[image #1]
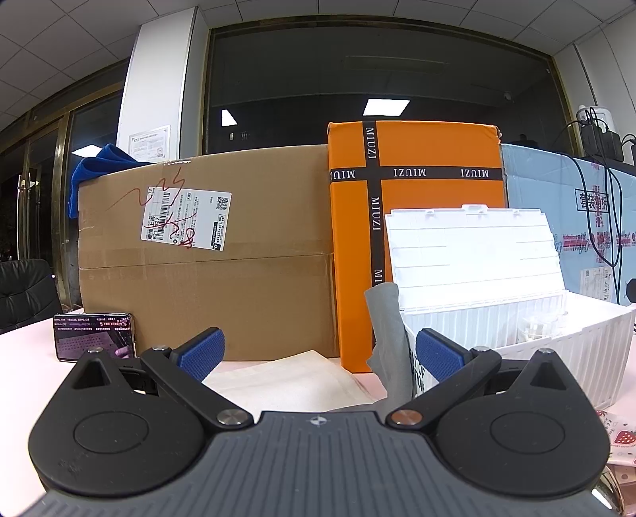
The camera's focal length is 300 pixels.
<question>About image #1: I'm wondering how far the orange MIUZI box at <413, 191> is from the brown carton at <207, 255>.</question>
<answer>0.263m.</answer>
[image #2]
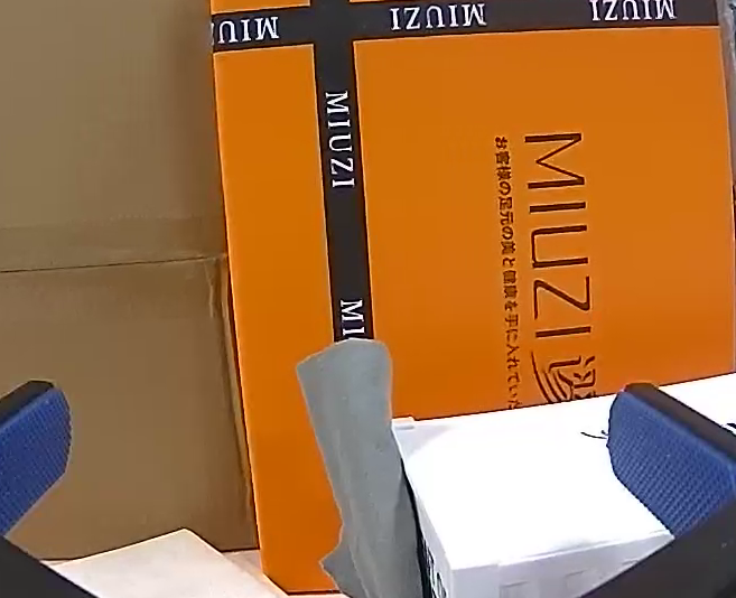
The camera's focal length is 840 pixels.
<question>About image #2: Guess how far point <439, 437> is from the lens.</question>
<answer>0.238m.</answer>
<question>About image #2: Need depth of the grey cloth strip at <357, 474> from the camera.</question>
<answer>0.227m.</answer>
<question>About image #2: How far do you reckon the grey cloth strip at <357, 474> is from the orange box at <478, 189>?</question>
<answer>0.130m.</answer>
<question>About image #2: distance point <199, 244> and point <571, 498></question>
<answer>0.220m.</answer>
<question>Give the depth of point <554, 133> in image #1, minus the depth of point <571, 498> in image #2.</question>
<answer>1.959m.</answer>
